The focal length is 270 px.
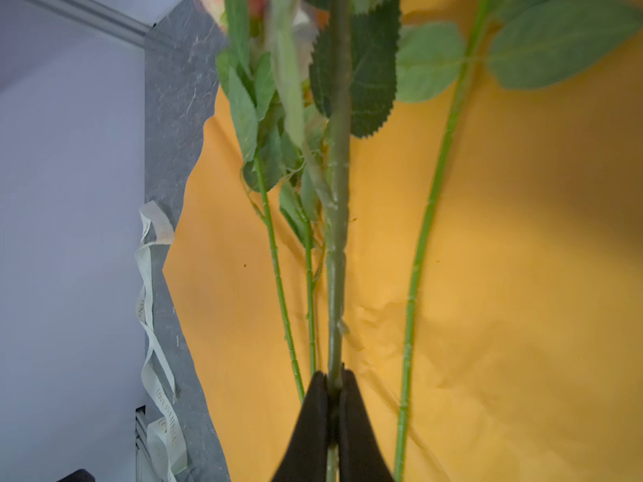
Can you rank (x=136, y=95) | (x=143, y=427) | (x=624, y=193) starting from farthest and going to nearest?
(x=143, y=427) → (x=136, y=95) → (x=624, y=193)

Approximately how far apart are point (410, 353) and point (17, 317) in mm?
641

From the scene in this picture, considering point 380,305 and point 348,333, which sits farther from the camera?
point 348,333

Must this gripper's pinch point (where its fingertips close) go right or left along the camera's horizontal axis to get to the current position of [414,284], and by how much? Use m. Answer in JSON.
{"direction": "right", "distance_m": 0.057}

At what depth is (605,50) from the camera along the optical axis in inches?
4.18

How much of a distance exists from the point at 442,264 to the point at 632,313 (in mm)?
78

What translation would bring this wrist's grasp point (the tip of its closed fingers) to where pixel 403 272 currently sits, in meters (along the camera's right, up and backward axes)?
(0.052, 0.028, -0.081)

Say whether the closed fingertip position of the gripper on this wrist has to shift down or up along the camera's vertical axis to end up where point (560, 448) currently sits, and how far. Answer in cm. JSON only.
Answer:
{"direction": "down", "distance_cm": 4.4}

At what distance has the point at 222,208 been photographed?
0.332 metres

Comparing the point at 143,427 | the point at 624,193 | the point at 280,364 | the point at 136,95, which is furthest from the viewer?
the point at 143,427

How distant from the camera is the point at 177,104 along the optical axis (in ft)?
1.347

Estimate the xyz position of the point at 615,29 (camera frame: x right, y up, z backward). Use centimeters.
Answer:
(12.0, 8.1, -10.4)

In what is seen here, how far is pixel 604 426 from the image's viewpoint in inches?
4.55

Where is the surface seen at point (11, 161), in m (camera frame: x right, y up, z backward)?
(-0.486, 0.118, -0.439)

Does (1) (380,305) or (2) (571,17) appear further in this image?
(1) (380,305)

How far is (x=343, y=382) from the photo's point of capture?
0.085 metres

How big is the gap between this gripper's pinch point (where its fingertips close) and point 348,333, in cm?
12.0

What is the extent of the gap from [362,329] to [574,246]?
0.435 feet

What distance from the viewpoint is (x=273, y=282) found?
27.1 centimetres

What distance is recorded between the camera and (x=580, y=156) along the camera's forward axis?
0.381 feet

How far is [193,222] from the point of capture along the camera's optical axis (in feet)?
1.274

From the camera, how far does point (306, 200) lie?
211 millimetres

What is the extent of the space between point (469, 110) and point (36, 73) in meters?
0.639

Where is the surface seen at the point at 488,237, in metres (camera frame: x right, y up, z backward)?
(0.090, 0.002, -0.142)

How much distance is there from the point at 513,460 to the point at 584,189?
0.131 metres

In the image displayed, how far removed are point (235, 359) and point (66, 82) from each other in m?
0.523

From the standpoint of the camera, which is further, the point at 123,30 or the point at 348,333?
the point at 123,30
